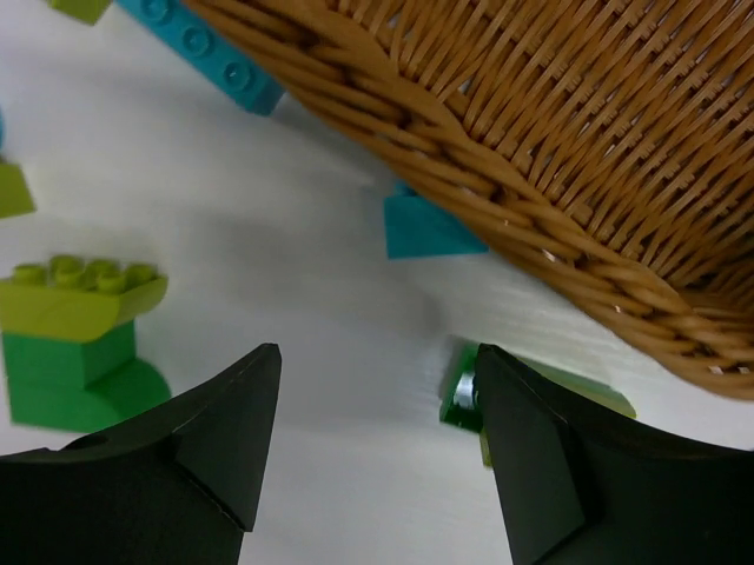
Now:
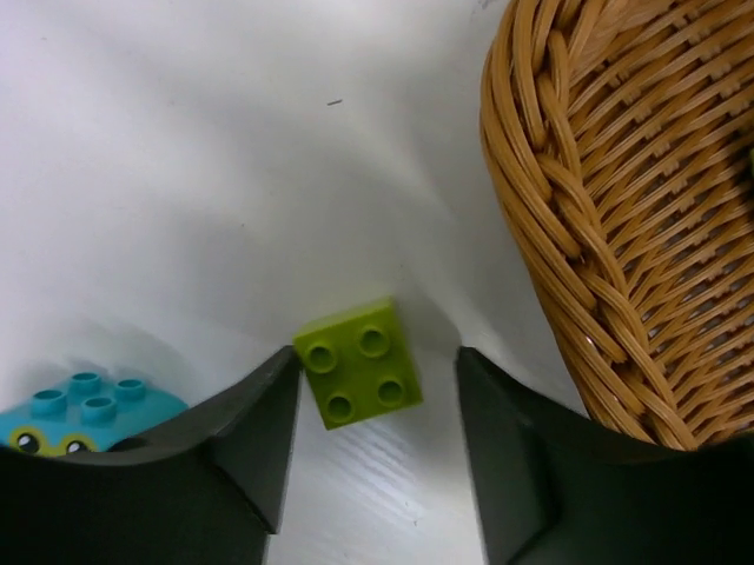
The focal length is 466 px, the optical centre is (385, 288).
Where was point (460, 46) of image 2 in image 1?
out of view
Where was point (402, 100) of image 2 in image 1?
out of view
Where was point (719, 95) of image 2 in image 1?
out of view
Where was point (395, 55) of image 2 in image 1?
out of view
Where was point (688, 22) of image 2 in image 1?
out of view
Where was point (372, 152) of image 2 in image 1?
out of view
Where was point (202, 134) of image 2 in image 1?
out of view
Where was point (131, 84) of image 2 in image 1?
out of view
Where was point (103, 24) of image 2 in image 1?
out of view
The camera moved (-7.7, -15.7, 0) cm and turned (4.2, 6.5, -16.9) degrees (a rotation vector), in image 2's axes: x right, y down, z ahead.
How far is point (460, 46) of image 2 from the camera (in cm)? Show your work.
Match in image 1: out of view, so can't triangulate
Estimated depth ~ 13.9 cm
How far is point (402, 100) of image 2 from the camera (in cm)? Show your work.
Match in image 1: out of view, so can't triangulate
Estimated depth ~ 14.3 cm
